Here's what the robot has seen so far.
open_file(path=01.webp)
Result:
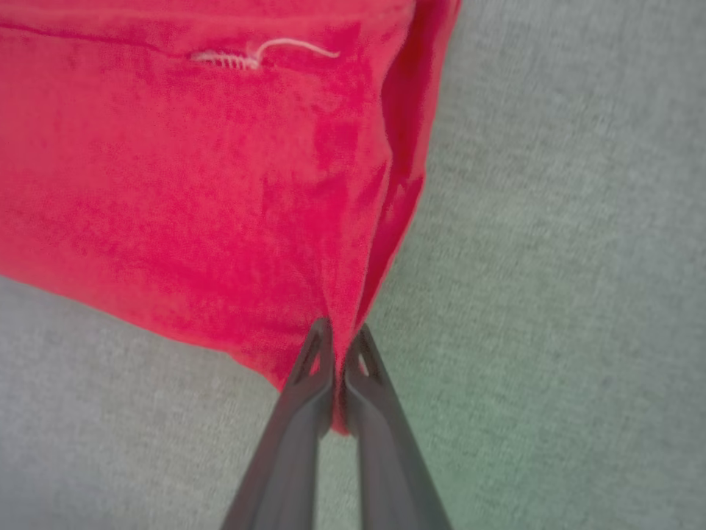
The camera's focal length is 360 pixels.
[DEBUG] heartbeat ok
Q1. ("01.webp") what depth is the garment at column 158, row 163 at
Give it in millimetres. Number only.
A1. 113

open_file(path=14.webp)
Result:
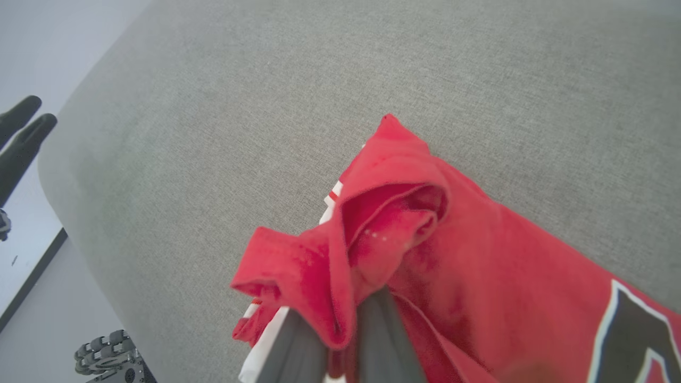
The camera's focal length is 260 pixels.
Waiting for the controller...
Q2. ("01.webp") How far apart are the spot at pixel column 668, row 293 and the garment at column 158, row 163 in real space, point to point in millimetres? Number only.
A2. 169

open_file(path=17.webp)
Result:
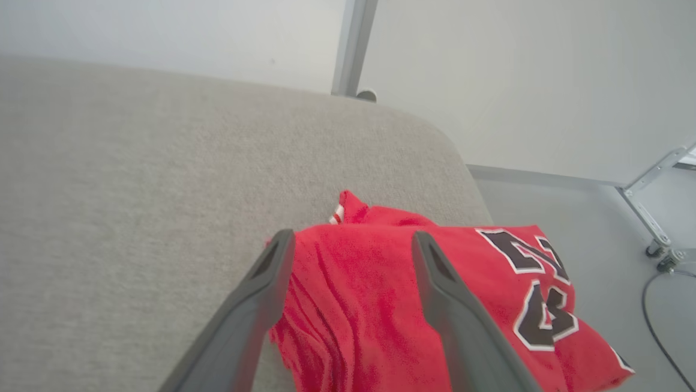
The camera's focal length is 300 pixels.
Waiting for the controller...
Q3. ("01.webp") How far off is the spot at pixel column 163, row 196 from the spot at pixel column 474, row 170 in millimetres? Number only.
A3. 100

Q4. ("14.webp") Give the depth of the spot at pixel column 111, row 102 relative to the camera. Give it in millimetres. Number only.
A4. 349

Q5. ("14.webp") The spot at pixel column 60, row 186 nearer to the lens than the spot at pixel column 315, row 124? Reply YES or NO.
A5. NO

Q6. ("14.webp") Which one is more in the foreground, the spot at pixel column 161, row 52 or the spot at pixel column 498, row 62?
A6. spot at pixel column 498, row 62

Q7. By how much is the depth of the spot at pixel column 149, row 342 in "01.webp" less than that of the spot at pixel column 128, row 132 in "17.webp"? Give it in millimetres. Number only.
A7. 120

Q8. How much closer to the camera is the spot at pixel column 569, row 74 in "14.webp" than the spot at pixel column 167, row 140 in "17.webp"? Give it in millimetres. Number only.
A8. 67

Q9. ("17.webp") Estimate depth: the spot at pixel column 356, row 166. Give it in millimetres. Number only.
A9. 289

